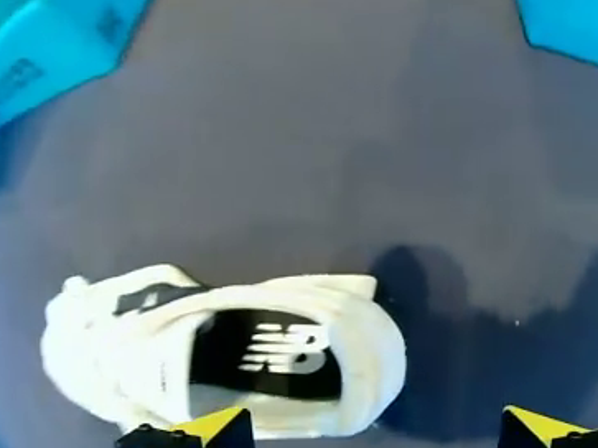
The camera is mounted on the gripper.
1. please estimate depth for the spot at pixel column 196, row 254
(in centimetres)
Approx. 25.8 cm.
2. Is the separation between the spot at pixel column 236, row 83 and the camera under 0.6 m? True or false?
True.
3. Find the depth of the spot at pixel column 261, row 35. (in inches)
Approx. 11.2 in.
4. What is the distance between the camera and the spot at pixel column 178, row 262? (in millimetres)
Approx. 261 mm.
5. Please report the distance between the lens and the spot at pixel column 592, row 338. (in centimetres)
Approx. 18.1 cm.
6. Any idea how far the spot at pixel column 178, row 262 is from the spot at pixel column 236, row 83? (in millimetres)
Approx. 153 mm.
